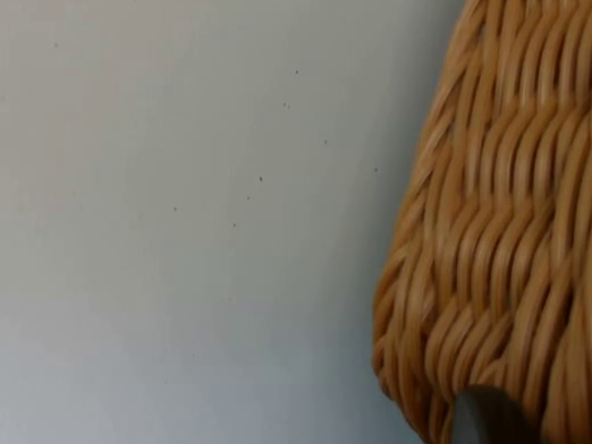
- Camera-to-surface at (279, 124) range (millimetres)?
= 234
- Estimate the true distance between the surface at (572, 279) and the surface at (589, 109). In millimetres, please.
= 31
- Compute the depth of the surface at (449, 299) in camera coordinates. In millimetres, please.
= 132
